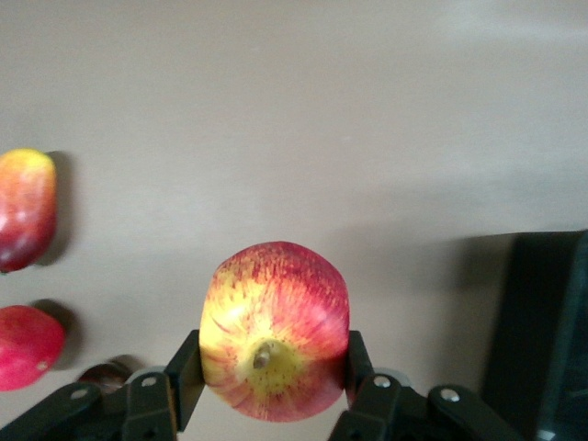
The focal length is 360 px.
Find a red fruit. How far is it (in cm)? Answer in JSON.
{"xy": [27, 346], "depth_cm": 32.1}
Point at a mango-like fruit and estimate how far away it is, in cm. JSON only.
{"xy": [24, 209], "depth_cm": 32.4}
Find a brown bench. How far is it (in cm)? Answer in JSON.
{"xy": [303, 129], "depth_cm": 35.8}
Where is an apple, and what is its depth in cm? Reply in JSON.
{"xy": [275, 330], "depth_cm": 13.0}
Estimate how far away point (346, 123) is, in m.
0.356
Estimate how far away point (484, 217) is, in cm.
35.7
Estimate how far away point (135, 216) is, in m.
0.367
